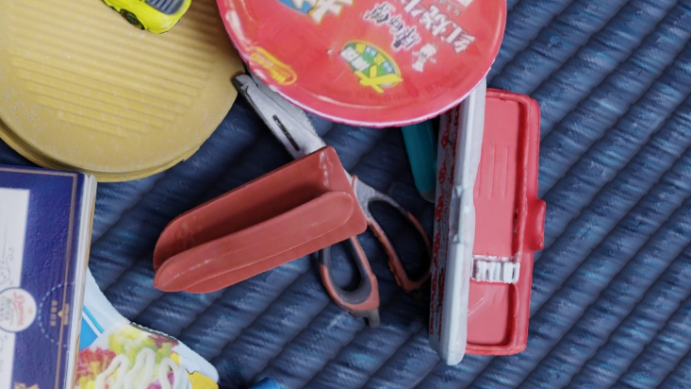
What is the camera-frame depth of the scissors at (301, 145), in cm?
62.2
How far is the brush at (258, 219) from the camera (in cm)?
57.8
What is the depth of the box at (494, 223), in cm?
62.8
